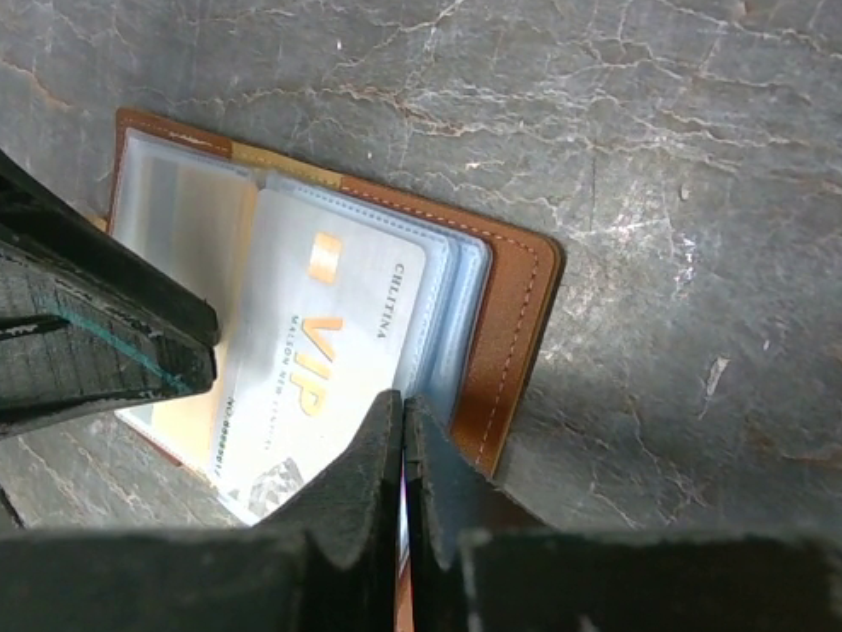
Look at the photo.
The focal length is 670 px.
[request] Which way should the end effector shift to line up with the pale credit card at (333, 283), left or right?
[reply] left
[request] What's the z-distance of the pale credit card from the camera?
[reply] around 16.1 centimeters
